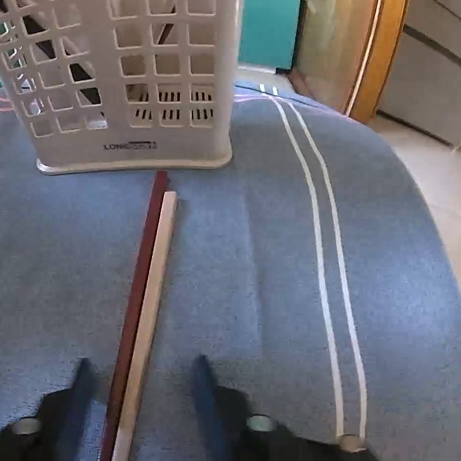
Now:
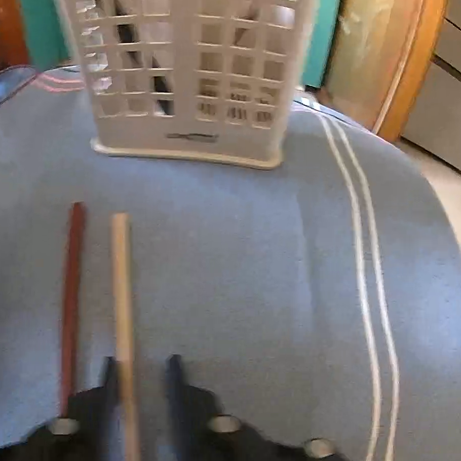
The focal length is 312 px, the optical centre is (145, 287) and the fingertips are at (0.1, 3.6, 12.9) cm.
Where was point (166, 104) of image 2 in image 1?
[98, 116]
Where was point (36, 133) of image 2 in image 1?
out of view
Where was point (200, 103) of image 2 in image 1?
[132, 110]
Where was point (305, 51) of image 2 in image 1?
[236, 37]
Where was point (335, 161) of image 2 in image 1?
[292, 149]
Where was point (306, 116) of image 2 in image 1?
[261, 105]
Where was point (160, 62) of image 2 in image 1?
[86, 72]
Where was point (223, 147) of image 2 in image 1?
[164, 152]
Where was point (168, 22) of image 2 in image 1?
[83, 31]
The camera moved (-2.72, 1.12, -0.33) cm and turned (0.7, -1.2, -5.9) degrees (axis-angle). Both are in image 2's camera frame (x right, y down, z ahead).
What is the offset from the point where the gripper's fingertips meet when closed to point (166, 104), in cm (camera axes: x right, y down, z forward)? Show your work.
Match in image 1: (98, 116)
Lens distortion: too large to triangulate
Depth by eye ≈ 17.0 cm
Right of the camera ≈ 1.3 cm
Down from the camera ≈ -11.4 cm
Offset = (right, down, depth) - fingertips = (1.3, -11.4, 17.0) - (0.1, 3.6, 12.9) = (1.2, -15.0, 4.1) cm
If I closed now, would that point be between the fingertips? no
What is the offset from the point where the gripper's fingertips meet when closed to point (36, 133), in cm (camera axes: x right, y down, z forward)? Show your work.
Match in image 1: out of view, so can't triangulate
Depth by eye ≈ 22.1 cm
Right of the camera ≈ -8.9 cm
Down from the camera ≈ -12.6 cm
Offset = (right, down, depth) - fingertips = (-8.9, -12.6, 22.1) - (0.1, 3.6, 12.9) = (-9.0, -16.2, 9.2) cm
If I closed now, would that point be between the fingertips? no
